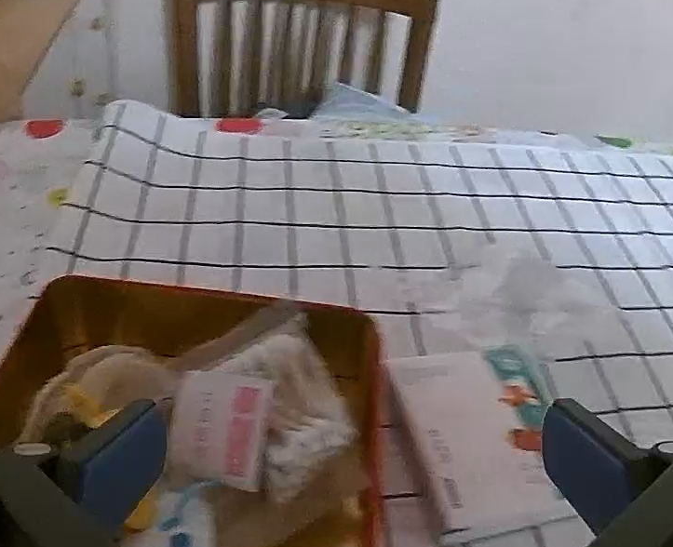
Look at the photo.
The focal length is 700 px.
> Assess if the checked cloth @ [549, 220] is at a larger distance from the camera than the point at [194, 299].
Yes.
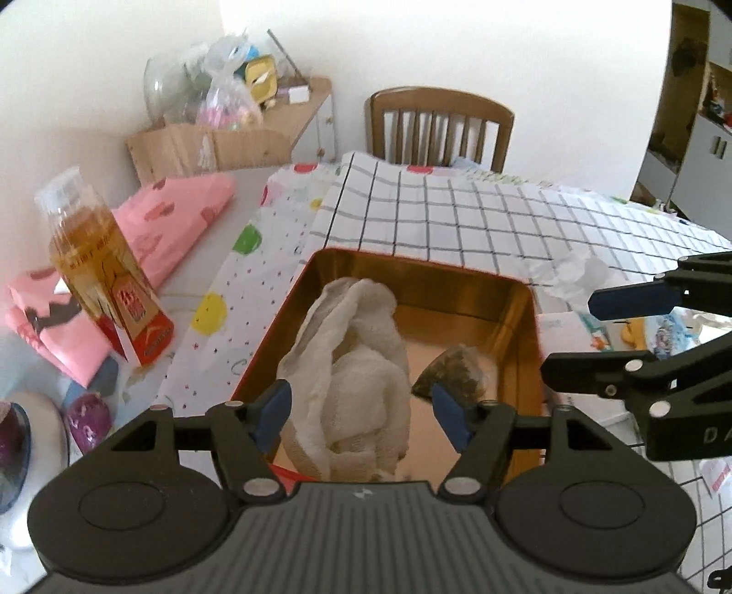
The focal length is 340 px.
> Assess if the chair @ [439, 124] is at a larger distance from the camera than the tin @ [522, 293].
Yes.
